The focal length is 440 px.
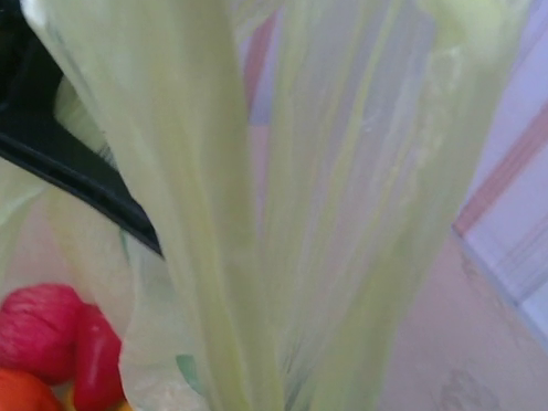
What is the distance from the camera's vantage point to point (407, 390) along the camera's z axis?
1.372 feet

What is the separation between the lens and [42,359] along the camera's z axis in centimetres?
19.4

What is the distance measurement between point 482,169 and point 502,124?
69 millimetres

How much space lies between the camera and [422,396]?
41.9 cm

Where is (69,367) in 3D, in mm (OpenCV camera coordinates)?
(-96, 76, 200)

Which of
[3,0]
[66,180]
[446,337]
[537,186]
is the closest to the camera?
[66,180]

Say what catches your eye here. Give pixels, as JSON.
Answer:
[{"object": "handle strip", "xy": [252, 233]}]

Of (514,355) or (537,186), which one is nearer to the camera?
(514,355)

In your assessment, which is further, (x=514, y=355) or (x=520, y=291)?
(x=520, y=291)

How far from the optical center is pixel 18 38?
4.43 inches

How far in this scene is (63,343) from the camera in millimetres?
199

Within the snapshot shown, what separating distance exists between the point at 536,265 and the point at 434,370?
23.5 cm

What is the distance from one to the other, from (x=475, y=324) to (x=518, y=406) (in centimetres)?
9.9

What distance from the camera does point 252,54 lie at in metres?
0.716

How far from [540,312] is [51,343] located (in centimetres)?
58.7

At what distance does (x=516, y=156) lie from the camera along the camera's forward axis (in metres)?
0.597

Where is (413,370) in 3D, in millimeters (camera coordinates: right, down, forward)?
(143, 169, 439)

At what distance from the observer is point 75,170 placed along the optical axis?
0.261 feet
